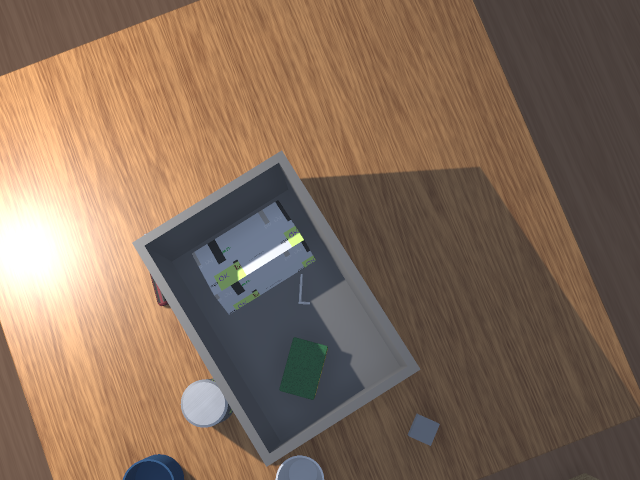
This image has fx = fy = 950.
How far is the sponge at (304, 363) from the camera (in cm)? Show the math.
Actual size ≈ 8.9 cm
Edge pixels: (296, 395), (310, 342)
Size in pixels = √((310 − 296)² + (395 − 342)²) = 55 px
Depth = focal length × actual size / size in pixels = 950 × 8.9 / 55 = 153.7 cm
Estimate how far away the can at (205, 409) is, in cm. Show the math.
Actual size ≈ 7.3 cm
Edge pixels: (190, 384), (215, 424)
Size in pixels = √((215 − 190)² + (424 − 384)²) = 47 px
Depth = focal length × actual size / size in pixels = 950 × 7.3 / 47 = 147.6 cm
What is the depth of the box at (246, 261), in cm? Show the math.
Actual size ≈ 16.6 cm
Edge pixels: (209, 285), (297, 230)
Size in pixels = √((297 − 209)² + (285 − 230)²) = 104 px
Depth = focal length × actual size / size in pixels = 950 × 16.6 / 104 = 151.6 cm
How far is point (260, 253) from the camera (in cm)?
152.3
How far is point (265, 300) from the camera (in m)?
1.606
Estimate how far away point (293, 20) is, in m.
1.672
